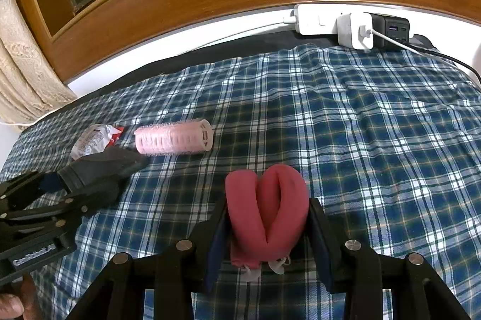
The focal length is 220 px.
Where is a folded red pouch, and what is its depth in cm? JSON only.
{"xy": [268, 208], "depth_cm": 10.4}
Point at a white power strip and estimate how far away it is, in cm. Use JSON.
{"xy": [316, 20], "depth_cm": 24.6}
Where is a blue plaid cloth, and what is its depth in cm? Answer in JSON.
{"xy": [390, 154], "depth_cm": 14.1}
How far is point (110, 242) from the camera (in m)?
0.130
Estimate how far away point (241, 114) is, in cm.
19.8
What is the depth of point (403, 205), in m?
0.115
